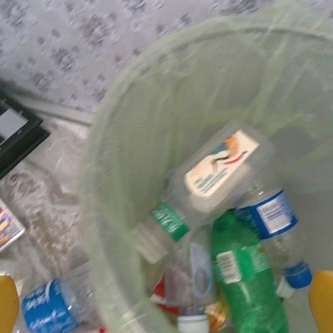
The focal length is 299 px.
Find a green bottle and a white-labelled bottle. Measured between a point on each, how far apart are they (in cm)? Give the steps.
Green bottle: pixel (248, 289), depth: about 30.4 cm
White-labelled bottle: pixel (221, 171), depth: about 28.1 cm
Gap in the image plane: about 12.5 cm
Depth gap = 30.4 - 28.1 = 2.3 cm
Total distance = sqrt(gap in the image plane^2 + depth gap^2) = sqrt(12.5^2 + 2.3^2) = 12.7 cm
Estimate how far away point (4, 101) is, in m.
0.479
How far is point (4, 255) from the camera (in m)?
0.412
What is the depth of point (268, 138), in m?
0.321
